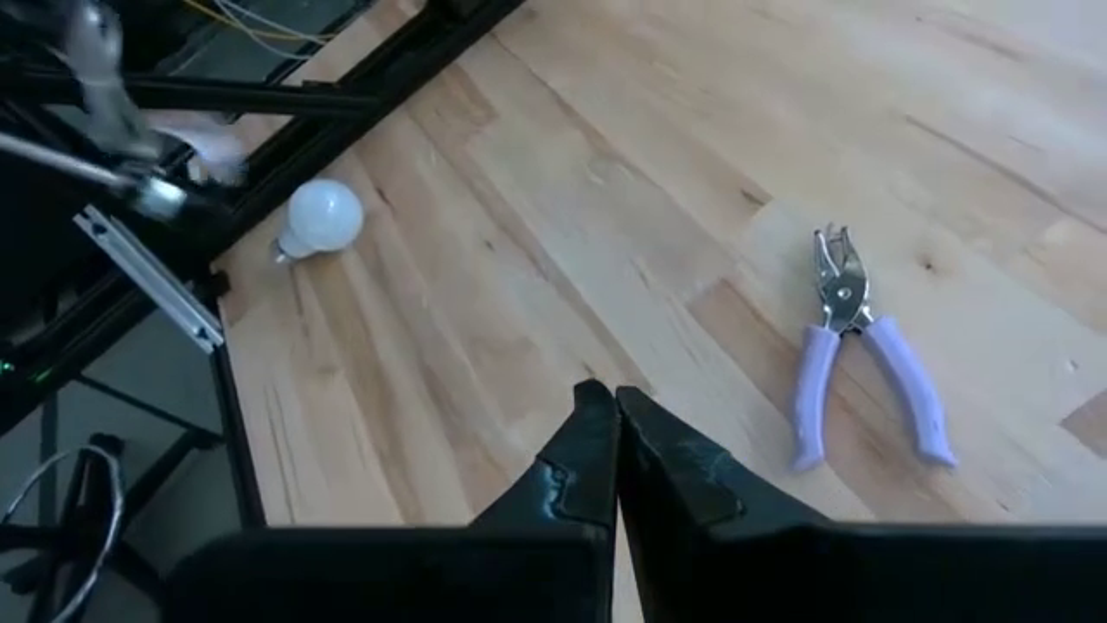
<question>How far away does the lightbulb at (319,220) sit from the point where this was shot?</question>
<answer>17.7 in.</answer>
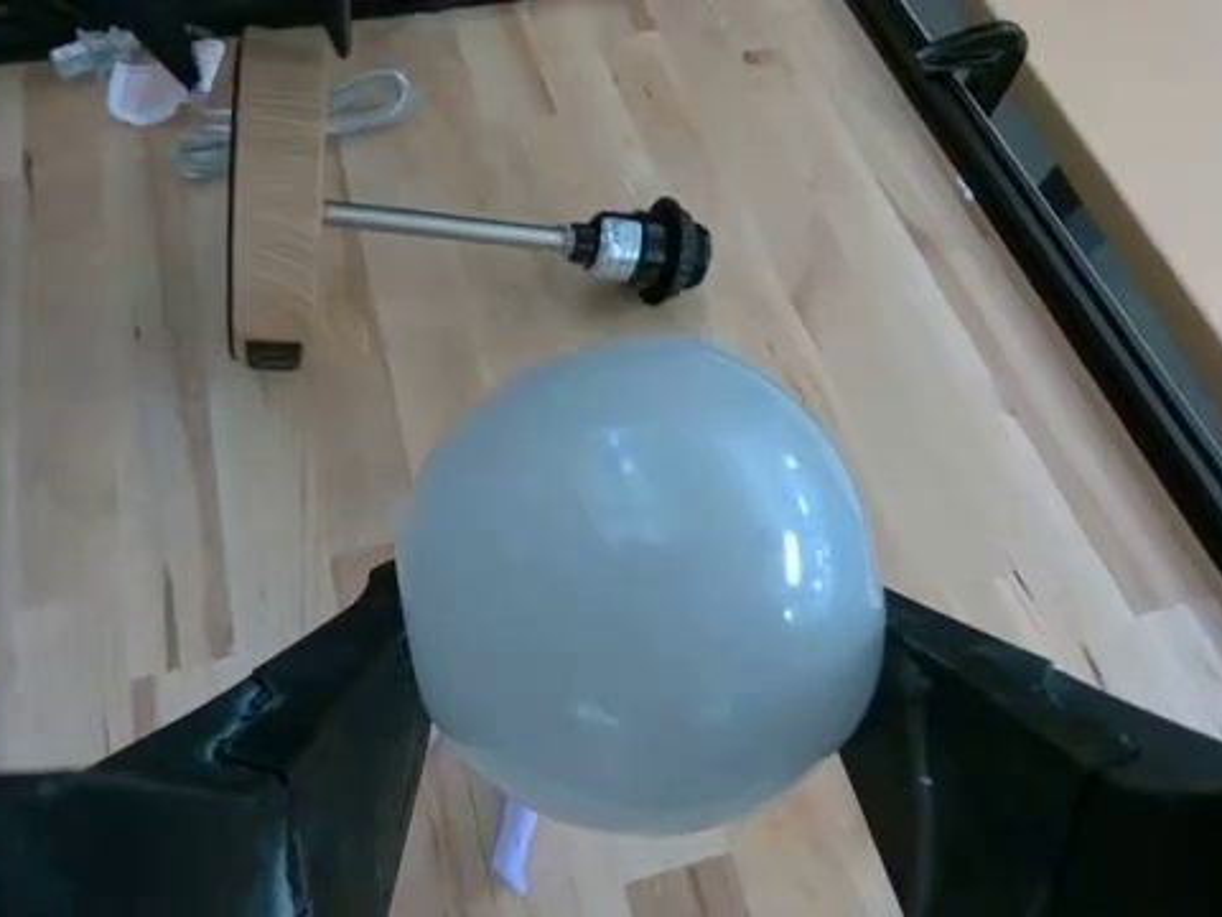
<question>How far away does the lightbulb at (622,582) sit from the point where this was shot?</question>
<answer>3.3 in.</answer>
